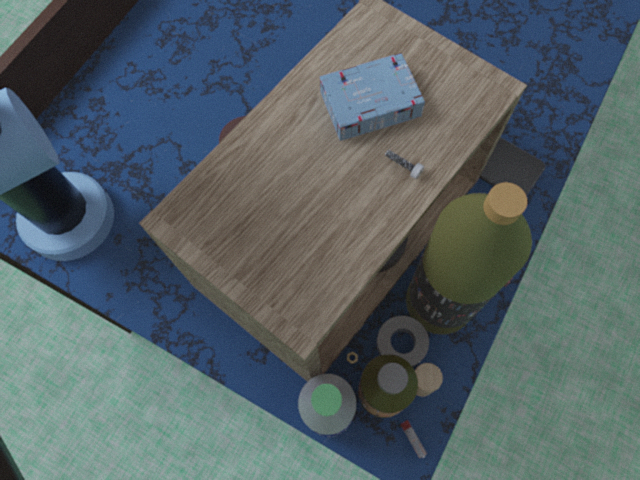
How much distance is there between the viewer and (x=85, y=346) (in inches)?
58.28

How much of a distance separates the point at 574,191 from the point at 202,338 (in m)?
1.29

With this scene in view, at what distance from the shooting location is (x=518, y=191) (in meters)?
0.44

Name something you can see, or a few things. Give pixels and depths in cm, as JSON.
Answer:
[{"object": "box", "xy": [371, 96], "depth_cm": 55.2}]

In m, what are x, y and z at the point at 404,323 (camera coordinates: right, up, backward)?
(0.107, -0.105, -0.696)

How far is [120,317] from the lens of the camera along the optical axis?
0.73 meters

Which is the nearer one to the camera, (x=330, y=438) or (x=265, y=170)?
(x=265, y=170)

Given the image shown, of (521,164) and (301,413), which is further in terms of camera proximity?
(521,164)

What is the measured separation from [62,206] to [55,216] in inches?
0.64

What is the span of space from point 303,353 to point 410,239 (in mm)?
303

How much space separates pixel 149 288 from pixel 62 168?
23.8 cm

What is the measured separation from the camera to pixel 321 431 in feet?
1.87

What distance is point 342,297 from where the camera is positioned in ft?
1.66

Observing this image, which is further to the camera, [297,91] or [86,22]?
[86,22]

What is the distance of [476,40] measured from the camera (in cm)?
87.6

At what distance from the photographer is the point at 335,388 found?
54.3 cm

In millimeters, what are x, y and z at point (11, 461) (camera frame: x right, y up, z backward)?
(-132, -95, -235)

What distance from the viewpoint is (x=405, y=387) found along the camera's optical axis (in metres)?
0.57
